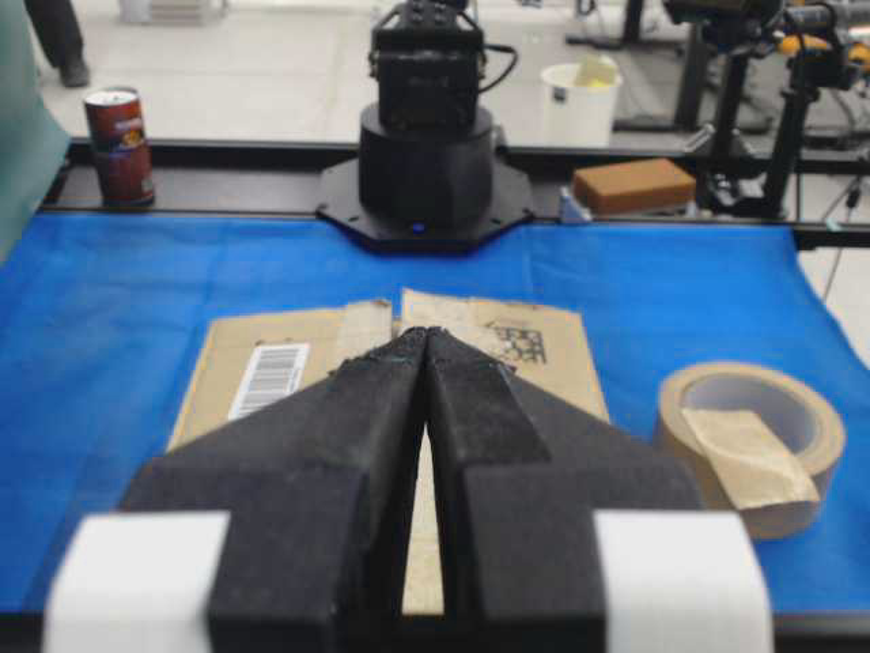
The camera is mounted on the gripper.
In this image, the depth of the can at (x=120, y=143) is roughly 849 mm.
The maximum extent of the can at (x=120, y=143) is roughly 118 mm.
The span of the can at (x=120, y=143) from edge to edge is 54 mm.
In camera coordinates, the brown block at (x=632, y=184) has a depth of 851 mm.
